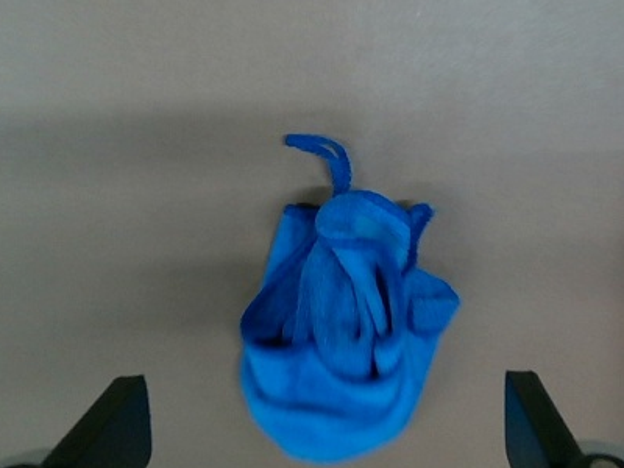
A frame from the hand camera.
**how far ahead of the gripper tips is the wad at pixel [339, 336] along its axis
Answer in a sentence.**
The approach-axis offset between the TCP and the wad at pixel [339, 336] is 0.098 meters.

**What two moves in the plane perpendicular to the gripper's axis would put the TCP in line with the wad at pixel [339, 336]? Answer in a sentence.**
The alignment correction needed for the wad at pixel [339, 336] in the gripper's own frame is 0.001 meters to the left and 0.027 meters down.

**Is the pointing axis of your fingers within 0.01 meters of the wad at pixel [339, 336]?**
no

